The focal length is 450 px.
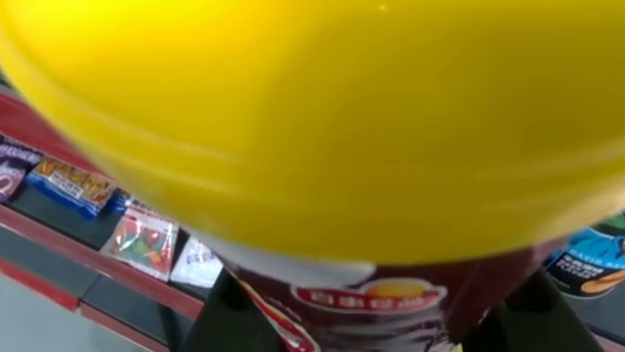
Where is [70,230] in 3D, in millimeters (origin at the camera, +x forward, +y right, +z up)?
(766, -403, -92)

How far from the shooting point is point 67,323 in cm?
113.9

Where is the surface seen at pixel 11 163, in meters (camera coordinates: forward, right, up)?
(0.829, -0.537, 0.021)

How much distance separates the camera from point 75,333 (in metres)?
1.127

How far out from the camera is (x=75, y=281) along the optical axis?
44.65 inches

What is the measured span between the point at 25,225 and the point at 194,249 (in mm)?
322

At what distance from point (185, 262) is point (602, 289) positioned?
1.944 feet

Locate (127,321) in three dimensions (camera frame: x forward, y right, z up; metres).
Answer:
(1.077, -0.438, -0.344)

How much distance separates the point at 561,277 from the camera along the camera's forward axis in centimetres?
26.9

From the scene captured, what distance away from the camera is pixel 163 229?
2.437 ft

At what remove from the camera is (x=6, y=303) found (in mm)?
1171

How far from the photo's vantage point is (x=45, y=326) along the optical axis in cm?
113.9

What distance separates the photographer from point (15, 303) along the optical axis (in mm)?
1170

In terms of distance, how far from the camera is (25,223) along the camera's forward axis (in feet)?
2.618

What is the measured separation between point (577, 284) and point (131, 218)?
670 millimetres
